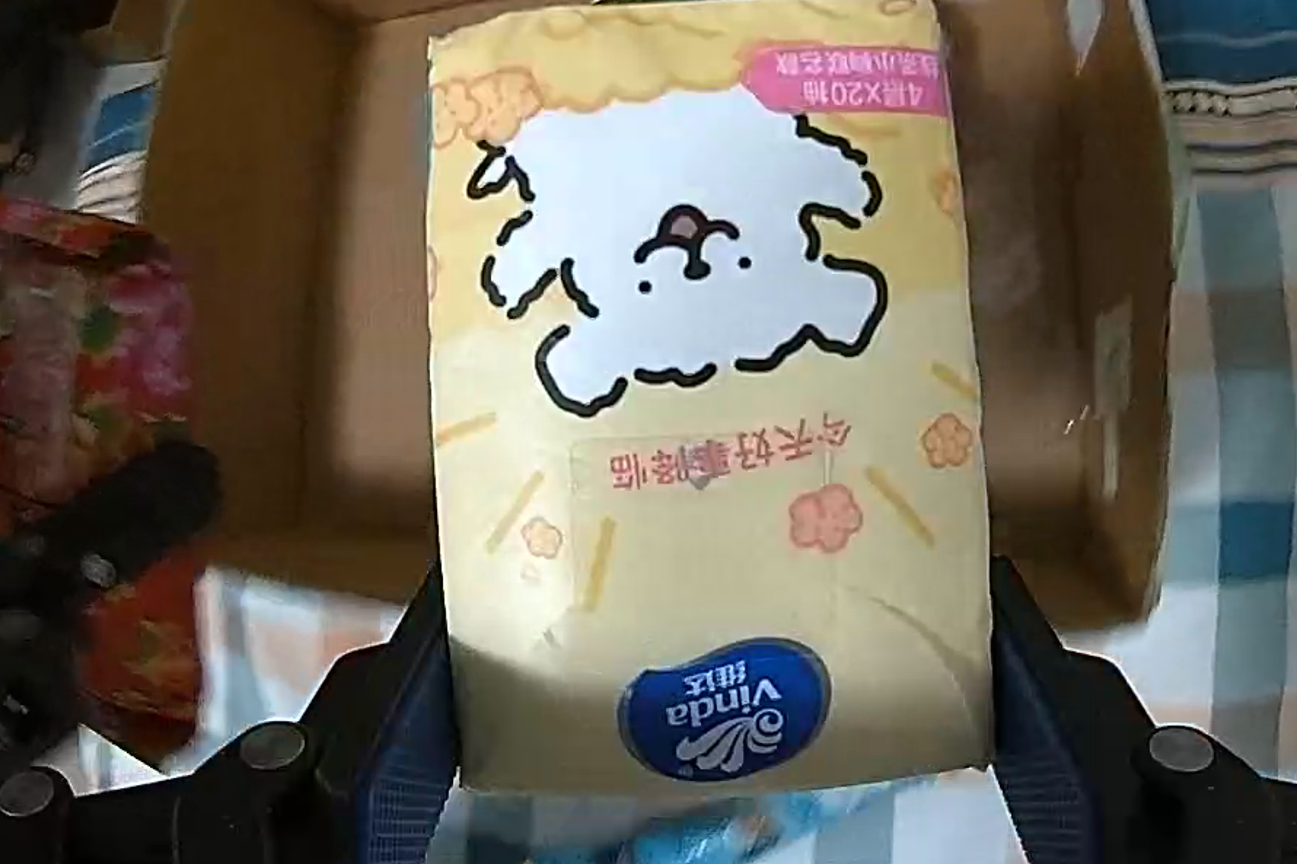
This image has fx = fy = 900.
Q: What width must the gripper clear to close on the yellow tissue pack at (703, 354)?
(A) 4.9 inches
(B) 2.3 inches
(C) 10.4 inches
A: (B) 2.3 inches
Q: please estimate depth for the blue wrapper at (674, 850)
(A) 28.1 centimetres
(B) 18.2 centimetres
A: (A) 28.1 centimetres
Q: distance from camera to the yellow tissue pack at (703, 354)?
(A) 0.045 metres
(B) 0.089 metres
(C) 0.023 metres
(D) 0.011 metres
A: (B) 0.089 metres
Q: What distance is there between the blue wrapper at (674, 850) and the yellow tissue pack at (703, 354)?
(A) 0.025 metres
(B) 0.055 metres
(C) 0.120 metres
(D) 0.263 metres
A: (D) 0.263 metres
